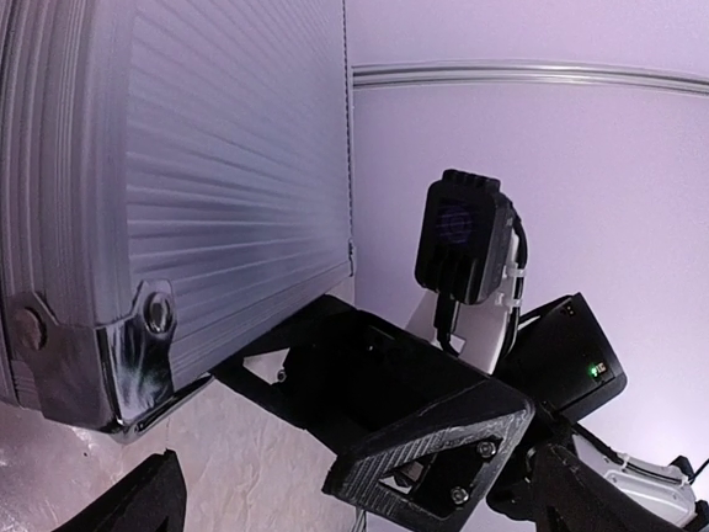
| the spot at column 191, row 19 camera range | 7 centimeters. |
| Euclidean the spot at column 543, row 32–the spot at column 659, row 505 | 70 centimeters. |
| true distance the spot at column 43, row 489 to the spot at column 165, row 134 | 10 centimeters. |
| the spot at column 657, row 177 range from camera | 63 centimeters. |
